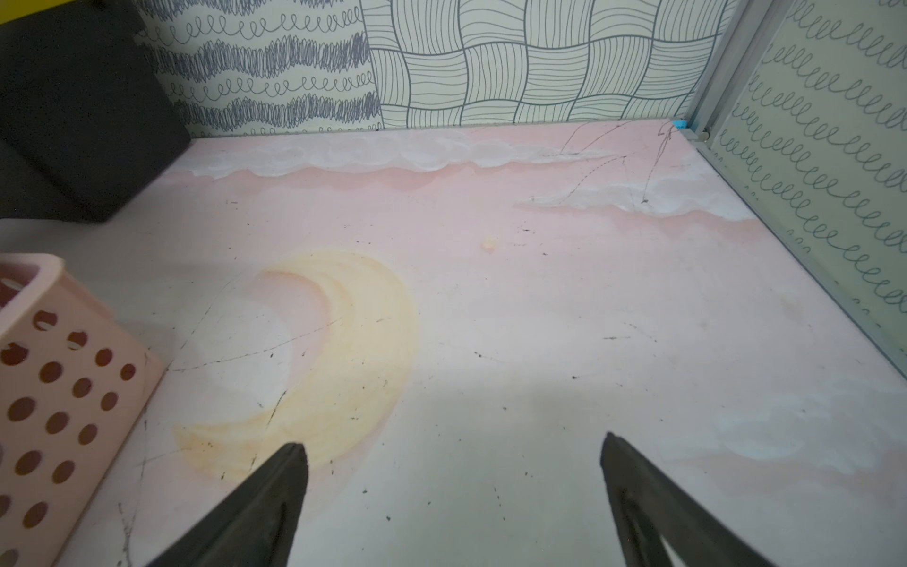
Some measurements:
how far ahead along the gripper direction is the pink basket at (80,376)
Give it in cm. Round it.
5 cm.
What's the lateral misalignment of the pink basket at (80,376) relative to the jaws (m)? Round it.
0.17 m left.
